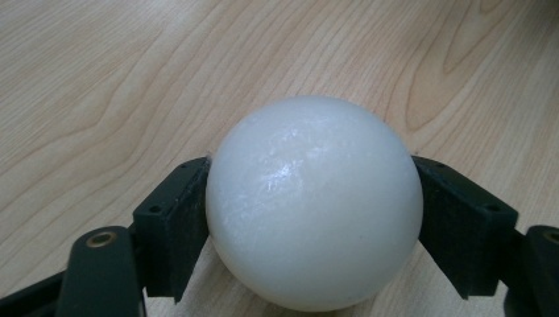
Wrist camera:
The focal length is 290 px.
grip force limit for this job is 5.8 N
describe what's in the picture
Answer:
A smooth white ball sits between two black gripper fingers over a light wood-grain surface.
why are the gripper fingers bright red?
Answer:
They aren't red, the gripper fingers are black.
Depth estimate for the point at x=493, y=135, please. (in cm)
Answer:
12.6 centimetres
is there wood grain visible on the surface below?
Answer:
Yes, the surface has a visible wood grain pattern.
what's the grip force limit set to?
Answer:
The grip force limit is 5.8 N.
what depth is the white ball seen at x=314, y=201 at
(in cm)
Answer:
6.9 centimetres
